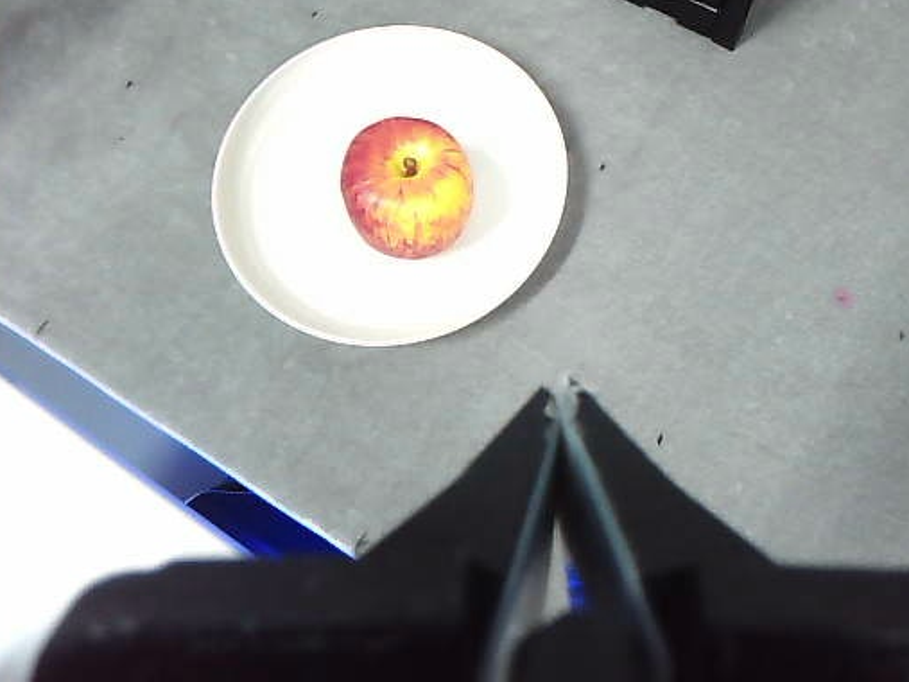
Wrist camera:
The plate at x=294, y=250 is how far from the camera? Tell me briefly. Roughly 0.459 m from the viewpoint.
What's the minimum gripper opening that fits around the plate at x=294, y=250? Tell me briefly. I'd say 0.199 m.
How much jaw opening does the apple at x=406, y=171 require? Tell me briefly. Roughly 0.066 m.
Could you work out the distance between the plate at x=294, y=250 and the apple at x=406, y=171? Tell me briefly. Estimated: 0.089 m.
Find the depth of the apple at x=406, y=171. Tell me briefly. About 0.423 m from the camera.
